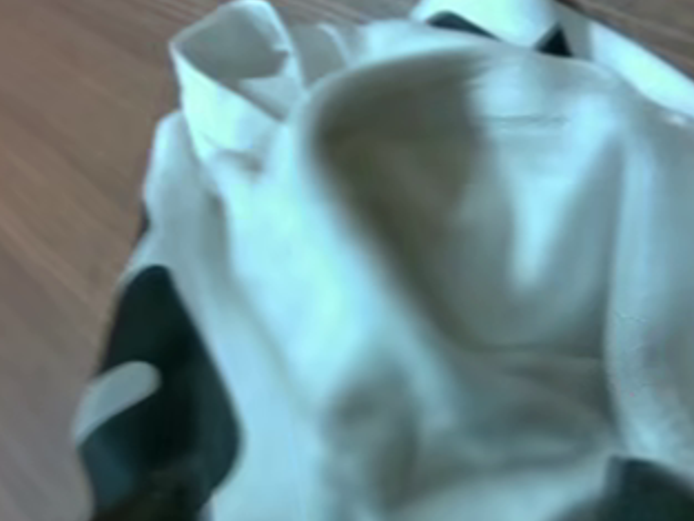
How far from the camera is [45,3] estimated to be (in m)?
0.320

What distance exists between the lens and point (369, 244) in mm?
122

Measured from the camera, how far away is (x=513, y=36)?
0.533ft

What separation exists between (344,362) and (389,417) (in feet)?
0.037

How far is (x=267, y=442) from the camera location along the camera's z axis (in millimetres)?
121

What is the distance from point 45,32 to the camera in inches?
12.52

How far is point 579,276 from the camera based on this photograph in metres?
0.126

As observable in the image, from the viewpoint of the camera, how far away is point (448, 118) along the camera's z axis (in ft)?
0.445

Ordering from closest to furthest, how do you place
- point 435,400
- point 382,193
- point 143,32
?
point 435,400
point 382,193
point 143,32

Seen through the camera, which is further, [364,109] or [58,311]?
[58,311]

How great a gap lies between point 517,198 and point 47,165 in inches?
9.40

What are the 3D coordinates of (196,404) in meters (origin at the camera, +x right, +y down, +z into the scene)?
(-0.027, 0.026, 0.136)

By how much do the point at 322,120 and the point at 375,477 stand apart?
62 millimetres

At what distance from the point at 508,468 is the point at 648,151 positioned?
6.1 cm

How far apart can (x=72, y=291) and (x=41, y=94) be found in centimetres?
8.9

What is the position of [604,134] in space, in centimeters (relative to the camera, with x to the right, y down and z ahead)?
(4.8, -2.3, 12.8)

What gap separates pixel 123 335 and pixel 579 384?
0.088 m

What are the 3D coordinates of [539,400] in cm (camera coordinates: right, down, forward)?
(3.2, 2.3, 11.7)

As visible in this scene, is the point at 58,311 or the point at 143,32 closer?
the point at 143,32

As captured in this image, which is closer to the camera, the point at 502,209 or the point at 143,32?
the point at 502,209

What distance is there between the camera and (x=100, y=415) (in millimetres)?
137

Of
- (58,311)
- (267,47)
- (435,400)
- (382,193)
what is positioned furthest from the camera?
(58,311)

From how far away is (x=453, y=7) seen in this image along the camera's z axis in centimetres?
17.1
